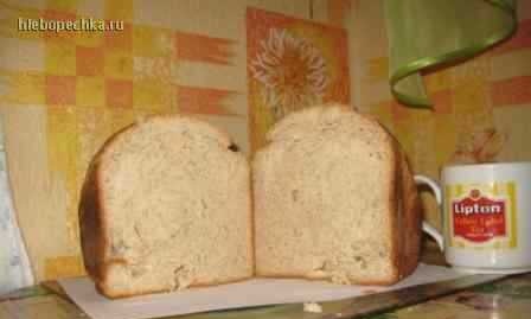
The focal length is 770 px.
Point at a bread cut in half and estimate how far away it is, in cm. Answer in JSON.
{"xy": [165, 210], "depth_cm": 63.4}
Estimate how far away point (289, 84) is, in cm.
82.3
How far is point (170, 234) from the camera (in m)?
0.633
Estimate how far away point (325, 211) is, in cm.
65.2
